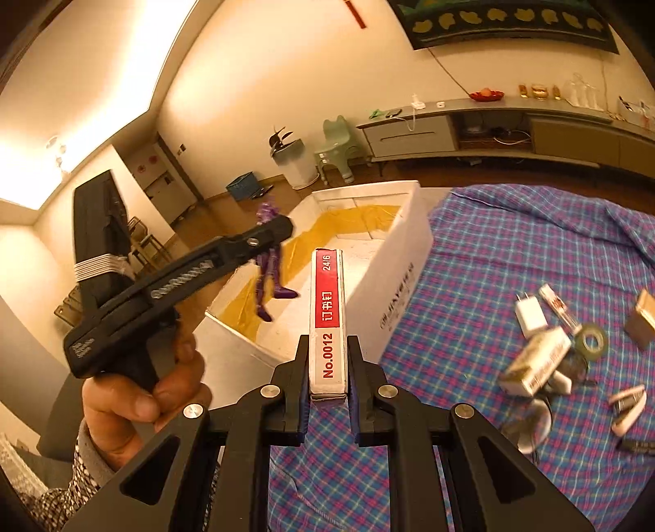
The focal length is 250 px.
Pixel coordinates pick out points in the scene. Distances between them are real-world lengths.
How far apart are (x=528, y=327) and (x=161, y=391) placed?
33.9 centimetres

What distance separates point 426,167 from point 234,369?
175.2 cm

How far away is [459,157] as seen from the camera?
138.8 cm

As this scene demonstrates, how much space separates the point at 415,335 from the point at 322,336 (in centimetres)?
24.0

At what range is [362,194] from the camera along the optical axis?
40.4 cm

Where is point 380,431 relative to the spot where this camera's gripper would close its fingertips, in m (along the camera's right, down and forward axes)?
(0.014, 0.007, -0.068)

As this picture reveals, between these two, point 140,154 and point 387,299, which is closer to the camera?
point 387,299

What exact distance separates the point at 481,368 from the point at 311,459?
21.9cm

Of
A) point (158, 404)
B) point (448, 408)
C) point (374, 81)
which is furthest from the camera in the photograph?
point (374, 81)

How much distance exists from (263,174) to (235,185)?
0.419m

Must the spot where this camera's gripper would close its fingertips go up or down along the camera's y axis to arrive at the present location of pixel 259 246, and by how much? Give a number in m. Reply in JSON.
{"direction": "up", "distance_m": 0.057}

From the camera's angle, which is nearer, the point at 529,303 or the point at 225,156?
the point at 529,303

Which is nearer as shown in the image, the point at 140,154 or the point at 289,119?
the point at 289,119

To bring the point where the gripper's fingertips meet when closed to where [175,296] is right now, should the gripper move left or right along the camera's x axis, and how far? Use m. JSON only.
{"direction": "left", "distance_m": 0.075}

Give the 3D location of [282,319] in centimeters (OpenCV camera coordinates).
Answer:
(-7.9, 7.4, 44.0)

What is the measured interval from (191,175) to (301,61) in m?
3.768

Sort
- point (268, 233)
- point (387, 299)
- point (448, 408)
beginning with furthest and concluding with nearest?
point (387, 299) → point (448, 408) → point (268, 233)

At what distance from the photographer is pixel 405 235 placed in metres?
0.304

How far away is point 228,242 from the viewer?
4.95 inches

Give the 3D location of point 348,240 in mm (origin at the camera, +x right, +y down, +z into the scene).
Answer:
(43, -78, 514)

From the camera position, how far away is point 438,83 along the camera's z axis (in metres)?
1.153

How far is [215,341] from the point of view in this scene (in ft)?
1.593

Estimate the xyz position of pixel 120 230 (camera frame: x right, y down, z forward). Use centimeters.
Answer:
(-11.8, -2.7, 10.6)

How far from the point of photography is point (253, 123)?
237.3cm

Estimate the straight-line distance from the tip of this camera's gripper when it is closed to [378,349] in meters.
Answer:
0.179

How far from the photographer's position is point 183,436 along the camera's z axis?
49 millimetres

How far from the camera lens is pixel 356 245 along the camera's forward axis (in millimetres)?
489
